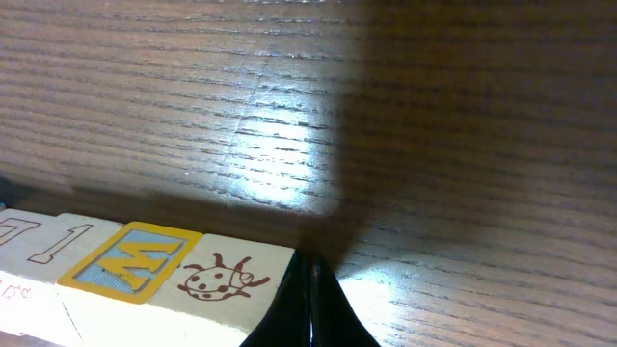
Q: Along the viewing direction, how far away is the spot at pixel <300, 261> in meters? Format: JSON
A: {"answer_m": 0.092}
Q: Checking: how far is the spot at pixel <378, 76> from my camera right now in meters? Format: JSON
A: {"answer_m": 0.066}
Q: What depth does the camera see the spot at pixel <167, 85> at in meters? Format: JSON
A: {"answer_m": 0.080}
